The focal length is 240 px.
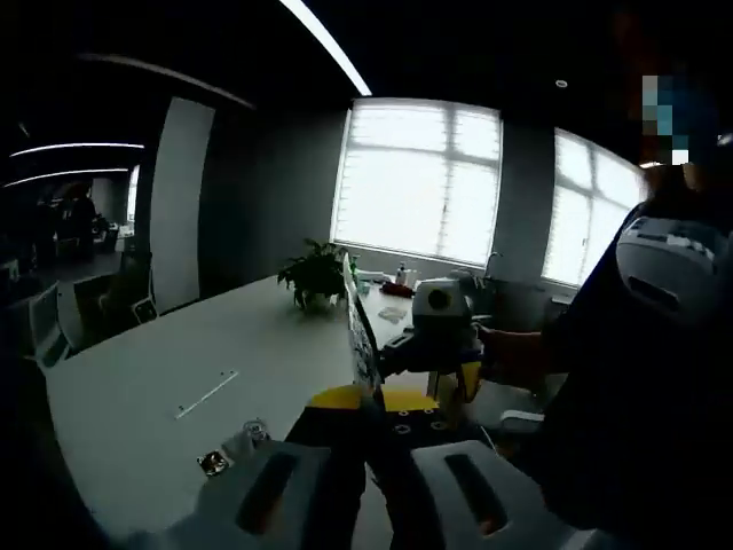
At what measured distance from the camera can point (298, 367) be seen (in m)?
0.75

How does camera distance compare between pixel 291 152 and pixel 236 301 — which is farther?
pixel 291 152

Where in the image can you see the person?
(653, 378)

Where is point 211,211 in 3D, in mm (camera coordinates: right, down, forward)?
(-2315, -918, 2860)

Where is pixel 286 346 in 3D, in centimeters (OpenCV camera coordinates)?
(-32.1, 27.3, 85.3)

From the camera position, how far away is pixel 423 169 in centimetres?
235.5

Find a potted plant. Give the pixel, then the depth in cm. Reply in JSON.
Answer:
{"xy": [313, 274], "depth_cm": 111.6}

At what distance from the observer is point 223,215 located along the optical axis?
9.765 ft

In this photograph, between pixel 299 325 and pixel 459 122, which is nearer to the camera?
pixel 299 325

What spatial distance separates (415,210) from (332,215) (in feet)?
2.98

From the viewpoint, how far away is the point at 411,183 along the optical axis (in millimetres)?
2423

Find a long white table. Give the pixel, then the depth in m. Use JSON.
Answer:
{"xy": [173, 368], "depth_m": 0.554}

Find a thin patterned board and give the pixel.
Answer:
(357, 327)

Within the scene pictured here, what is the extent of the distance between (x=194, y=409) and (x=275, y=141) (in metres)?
3.09

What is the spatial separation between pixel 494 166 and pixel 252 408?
2725 mm

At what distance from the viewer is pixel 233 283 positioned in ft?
10.36

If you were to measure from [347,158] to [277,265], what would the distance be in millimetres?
1561

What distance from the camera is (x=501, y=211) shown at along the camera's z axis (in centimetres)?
217.5

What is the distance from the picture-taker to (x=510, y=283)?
2246 millimetres

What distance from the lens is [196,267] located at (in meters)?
2.49

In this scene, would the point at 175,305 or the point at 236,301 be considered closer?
the point at 236,301
